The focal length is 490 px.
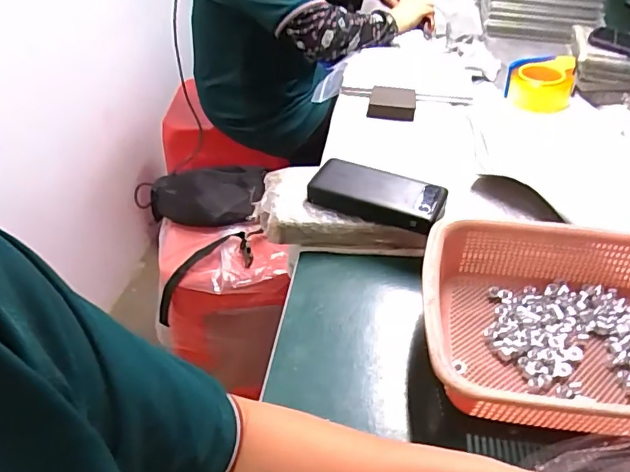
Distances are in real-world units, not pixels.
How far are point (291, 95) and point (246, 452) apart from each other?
0.910 meters

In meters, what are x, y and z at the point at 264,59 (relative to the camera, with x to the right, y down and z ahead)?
(-0.097, -0.357, 1.034)

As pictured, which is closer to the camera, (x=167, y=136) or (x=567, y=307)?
(x=567, y=307)

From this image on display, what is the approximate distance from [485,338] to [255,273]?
50.4 cm

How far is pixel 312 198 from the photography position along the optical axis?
0.569 m

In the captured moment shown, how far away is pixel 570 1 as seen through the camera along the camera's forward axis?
1005mm

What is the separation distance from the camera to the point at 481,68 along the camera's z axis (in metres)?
0.928

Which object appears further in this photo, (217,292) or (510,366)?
(217,292)

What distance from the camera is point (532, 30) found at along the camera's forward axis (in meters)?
1.047

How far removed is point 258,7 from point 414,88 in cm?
33.9

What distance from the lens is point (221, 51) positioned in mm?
1053

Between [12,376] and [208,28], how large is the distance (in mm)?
959

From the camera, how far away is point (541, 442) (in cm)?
38.9

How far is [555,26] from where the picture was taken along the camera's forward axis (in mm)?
1031

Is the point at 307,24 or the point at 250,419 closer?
the point at 250,419

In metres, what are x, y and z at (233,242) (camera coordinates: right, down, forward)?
(-0.146, 0.014, 0.928)

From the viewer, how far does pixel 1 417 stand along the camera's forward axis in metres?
0.177

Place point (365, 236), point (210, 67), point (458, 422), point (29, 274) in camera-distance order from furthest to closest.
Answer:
point (210, 67) → point (365, 236) → point (458, 422) → point (29, 274)

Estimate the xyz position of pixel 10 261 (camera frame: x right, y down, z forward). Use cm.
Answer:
(-12.2, 1.1, 21.7)

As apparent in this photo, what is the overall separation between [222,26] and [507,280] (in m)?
0.769

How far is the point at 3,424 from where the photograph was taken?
0.584ft

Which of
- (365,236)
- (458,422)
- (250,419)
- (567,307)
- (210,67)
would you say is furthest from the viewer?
(210,67)

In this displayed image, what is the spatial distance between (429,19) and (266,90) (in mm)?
377
